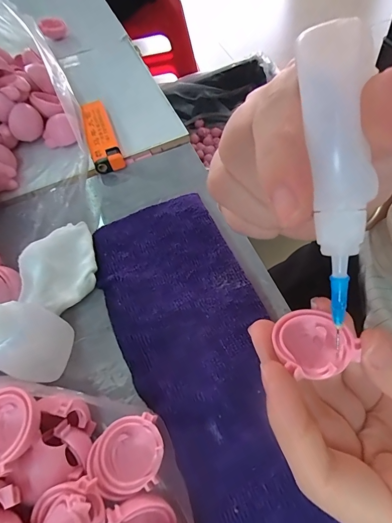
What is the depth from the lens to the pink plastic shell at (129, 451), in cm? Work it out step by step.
Edge pixels: (125, 416), (124, 499)
True size across the view ≈ 3.8 cm
Size in pixels = √((125 - 124)² + (499 - 416)²) = 83 px
Focal length ≈ 330 px
Distance from the camera = focal length · true size / size in pixels = 330 · 3.8 / 83 = 15.1 cm
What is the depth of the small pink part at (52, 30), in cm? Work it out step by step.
Edge pixels: (38, 27), (67, 27)
True size across the view ≈ 3.3 cm
Size in pixels = 67 - 38 = 29 px
Distance from the camera = focal length · true size / size in pixels = 330 · 3.3 / 29 = 37.6 cm
